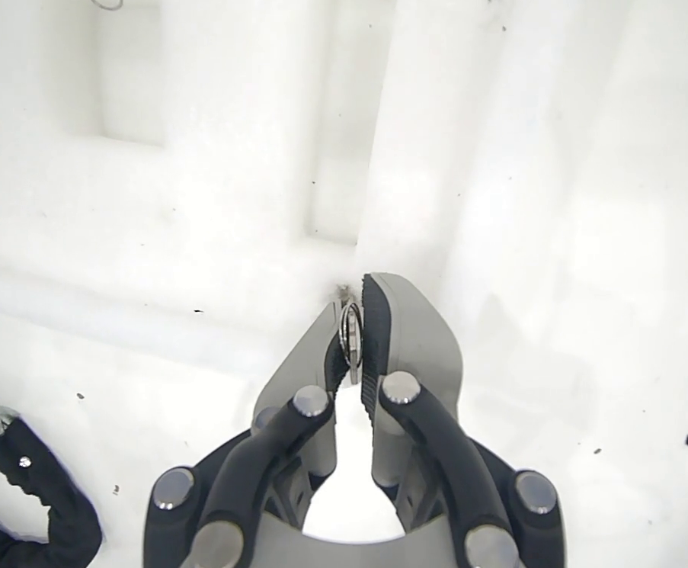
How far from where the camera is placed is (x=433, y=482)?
0.068 meters

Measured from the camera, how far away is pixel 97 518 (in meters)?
0.281

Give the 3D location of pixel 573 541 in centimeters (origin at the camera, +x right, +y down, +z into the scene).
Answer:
(13.5, 15.3, 19.0)

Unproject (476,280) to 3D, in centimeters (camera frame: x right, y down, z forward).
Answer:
(4.3, -0.1, 11.8)

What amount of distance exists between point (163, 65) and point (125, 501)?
297 mm

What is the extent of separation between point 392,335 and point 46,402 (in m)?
0.274

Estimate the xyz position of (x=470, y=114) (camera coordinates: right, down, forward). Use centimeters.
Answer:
(3.6, -5.0, 10.4)

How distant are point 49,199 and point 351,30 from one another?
134mm

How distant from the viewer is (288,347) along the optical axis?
5.72 inches

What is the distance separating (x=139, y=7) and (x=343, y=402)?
183 millimetres

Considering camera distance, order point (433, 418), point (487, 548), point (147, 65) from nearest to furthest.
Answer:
1. point (487, 548)
2. point (433, 418)
3. point (147, 65)

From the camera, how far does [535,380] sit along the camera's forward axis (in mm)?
164

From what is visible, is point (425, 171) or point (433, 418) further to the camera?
point (425, 171)

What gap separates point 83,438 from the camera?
0.829 ft

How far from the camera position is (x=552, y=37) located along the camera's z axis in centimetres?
9.2

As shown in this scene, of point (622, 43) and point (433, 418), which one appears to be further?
point (622, 43)

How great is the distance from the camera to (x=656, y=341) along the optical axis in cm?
14.4

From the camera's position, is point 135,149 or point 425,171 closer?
point 425,171

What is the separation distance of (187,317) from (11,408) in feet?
0.732

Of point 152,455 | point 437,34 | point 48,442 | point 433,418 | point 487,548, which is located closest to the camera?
point 487,548

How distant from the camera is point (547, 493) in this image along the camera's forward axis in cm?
6.5

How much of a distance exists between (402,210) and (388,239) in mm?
11

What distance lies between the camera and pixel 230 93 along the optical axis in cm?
12.3
